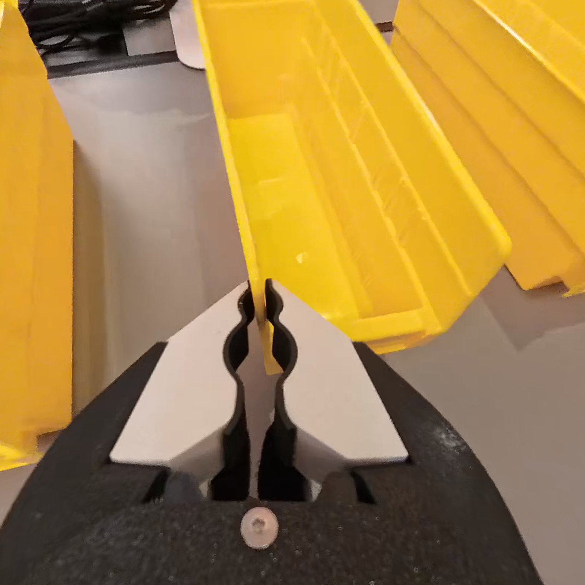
What's the depth of the spot at (260, 304) in this frame? Report lengths in m.
Answer:
0.127 m.
Depth reading at the spot at (251, 348)? Report lengths in m.
Answer:
0.203 m.
The spot at (274, 184) — depth? Report lengths in m.
Answer:
0.272 m.
How far is the spot at (448, 300) from where the picture was taken? Report lengths in m.
Answer:
0.159 m.
So is the spot at (331, 186) further from the camera than 0.49 m, would you say?
Answer:
No.
Work out how far the spot at (274, 184) is from the spot at (135, 292). Report lengths in m.
Answer:
0.147 m.
Give me the range from the camera to the spot at (581, 340). Report lengths in m.
Answer:
0.235 m.
what is distance of the spot at (135, 292) to the camera
Report lengths in m.
Answer:
0.212 m.
